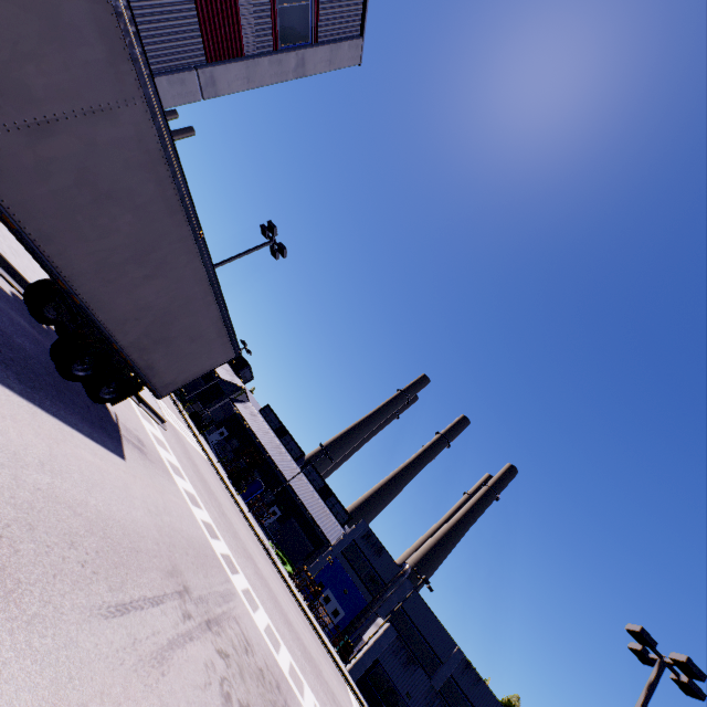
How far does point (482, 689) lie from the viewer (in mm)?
36531

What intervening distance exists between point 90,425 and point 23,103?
235 inches

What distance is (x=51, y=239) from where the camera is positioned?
596 centimetres

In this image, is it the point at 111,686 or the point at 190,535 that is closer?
the point at 111,686

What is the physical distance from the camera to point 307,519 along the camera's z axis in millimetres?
49250

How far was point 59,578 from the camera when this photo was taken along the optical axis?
3.82 metres

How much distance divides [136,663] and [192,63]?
15.9 meters

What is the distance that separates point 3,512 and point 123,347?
5.55 m

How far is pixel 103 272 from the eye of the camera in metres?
6.94

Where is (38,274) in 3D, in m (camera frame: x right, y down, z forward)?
(-9.66, -2.42, 10.83)

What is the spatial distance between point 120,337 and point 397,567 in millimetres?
42843

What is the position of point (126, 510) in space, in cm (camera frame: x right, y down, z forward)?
(-434, 301, 675)

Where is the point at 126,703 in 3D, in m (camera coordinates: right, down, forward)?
(-2.32, 3.58, 3.62)

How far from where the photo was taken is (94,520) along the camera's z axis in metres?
5.33

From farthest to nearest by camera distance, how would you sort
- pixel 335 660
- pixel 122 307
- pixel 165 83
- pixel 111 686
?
pixel 335 660
pixel 165 83
pixel 122 307
pixel 111 686

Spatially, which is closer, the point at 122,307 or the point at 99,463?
the point at 99,463

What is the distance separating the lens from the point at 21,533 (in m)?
3.70

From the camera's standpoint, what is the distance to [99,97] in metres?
5.12

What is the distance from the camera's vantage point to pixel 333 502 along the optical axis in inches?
2116

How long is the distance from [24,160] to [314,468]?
54.9 metres

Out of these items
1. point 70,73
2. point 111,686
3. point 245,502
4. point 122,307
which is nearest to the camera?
point 111,686

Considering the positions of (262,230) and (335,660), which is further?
(335,660)

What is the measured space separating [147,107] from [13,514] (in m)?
5.87
